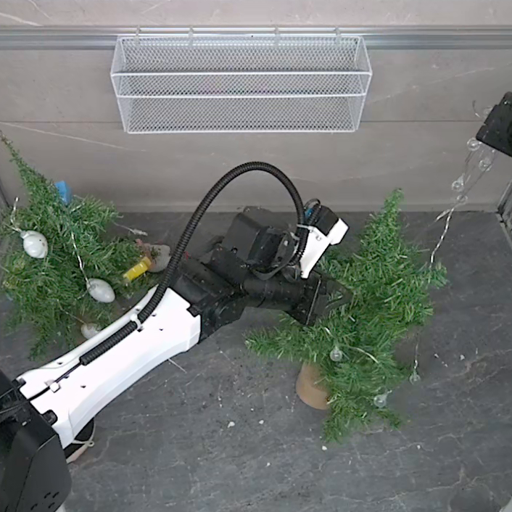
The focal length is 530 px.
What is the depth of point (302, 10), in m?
0.91
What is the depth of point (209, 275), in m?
0.58
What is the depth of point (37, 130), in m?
1.10
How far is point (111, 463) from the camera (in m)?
0.87
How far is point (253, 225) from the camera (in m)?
0.58
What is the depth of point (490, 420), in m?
0.92
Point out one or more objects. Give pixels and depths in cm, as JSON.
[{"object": "white wire mesh basket", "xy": [172, 94], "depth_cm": 89.9}]
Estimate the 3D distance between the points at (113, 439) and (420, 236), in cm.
77.6
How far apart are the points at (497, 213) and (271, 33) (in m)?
0.72
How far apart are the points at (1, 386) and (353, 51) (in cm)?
79.4
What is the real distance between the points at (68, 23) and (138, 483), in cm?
78.8
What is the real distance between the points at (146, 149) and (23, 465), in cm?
82.6
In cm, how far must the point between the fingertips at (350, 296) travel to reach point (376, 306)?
4.1
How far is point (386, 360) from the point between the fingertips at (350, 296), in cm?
9.8
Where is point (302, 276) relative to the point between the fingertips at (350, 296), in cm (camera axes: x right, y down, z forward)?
-7.5, -3.1, -6.5
